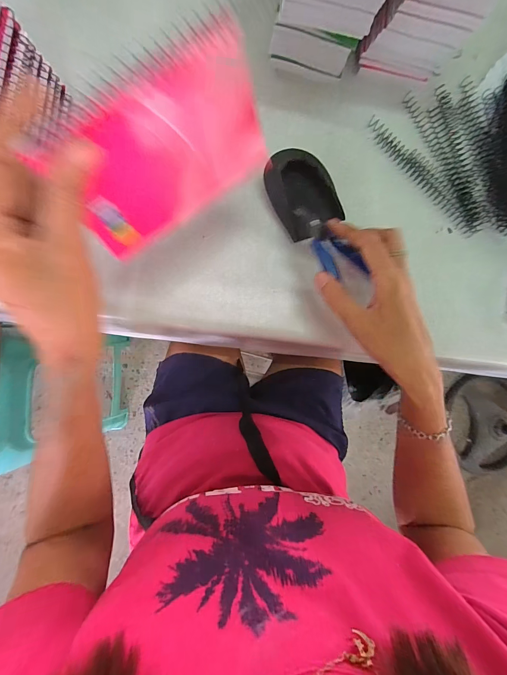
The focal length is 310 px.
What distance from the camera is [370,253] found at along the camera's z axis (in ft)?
0.870

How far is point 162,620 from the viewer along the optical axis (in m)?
0.185

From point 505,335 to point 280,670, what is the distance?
388mm

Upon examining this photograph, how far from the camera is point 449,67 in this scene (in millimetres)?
360

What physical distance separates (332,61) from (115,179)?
296mm

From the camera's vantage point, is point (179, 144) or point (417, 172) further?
point (417, 172)

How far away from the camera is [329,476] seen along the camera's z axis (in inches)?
16.08

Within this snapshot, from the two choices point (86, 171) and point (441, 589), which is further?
point (441, 589)

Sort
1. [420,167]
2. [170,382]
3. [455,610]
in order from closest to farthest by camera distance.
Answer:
[455,610]
[420,167]
[170,382]

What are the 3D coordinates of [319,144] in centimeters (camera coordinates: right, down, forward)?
(7.4, -21.7, 34.9)

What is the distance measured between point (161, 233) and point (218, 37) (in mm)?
114

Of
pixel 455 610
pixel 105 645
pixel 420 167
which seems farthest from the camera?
pixel 420 167

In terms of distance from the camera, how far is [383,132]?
1.136ft

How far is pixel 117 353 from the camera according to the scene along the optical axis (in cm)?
97.6

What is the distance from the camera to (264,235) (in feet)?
1.091

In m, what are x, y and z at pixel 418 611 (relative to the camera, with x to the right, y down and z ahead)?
(0.104, 0.173, 0.196)

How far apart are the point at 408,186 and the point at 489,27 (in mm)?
232

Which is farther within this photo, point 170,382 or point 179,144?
point 170,382

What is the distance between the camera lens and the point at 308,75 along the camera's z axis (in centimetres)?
33.8

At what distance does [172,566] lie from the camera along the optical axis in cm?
21.5

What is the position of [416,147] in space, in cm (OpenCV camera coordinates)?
(18.1, -21.2, 34.6)

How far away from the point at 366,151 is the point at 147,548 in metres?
0.438

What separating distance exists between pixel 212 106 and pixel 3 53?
0.174 metres
